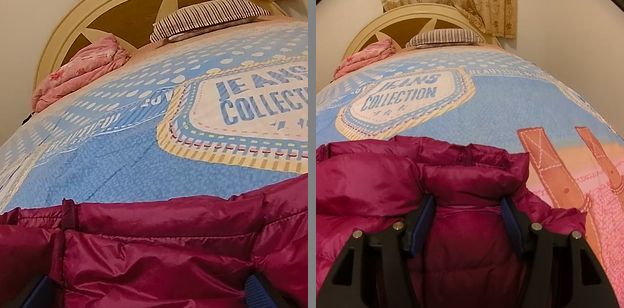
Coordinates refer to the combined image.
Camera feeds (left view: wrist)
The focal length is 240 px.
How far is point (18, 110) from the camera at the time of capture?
176.4cm

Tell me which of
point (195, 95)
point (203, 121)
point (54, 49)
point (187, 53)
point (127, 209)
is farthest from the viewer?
point (54, 49)

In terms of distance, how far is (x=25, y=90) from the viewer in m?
1.681

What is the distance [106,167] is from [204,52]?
527 millimetres

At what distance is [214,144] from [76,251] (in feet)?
0.568

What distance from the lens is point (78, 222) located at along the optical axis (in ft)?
0.355

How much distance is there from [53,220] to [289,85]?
0.322 metres

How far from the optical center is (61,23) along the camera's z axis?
4.580 ft

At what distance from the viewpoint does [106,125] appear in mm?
411

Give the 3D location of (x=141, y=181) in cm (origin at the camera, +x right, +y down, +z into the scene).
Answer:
(-1.1, 2.6, 22.7)

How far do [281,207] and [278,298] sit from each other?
4.3 cm

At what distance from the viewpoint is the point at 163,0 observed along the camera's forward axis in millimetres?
1295

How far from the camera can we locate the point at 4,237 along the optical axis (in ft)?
0.294

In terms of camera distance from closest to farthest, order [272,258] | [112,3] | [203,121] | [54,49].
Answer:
[272,258] → [203,121] → [112,3] → [54,49]

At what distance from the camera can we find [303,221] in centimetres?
9.0

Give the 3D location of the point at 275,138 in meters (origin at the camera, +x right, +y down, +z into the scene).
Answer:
(0.113, -0.019, 0.205)

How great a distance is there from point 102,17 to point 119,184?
1.506 meters

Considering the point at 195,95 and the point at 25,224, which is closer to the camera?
the point at 25,224

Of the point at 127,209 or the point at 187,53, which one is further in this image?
the point at 187,53

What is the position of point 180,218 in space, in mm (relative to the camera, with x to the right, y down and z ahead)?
(11, 27, 99)

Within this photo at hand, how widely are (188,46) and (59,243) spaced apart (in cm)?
91.2

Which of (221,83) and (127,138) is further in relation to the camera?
(221,83)

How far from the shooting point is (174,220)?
0.099 metres
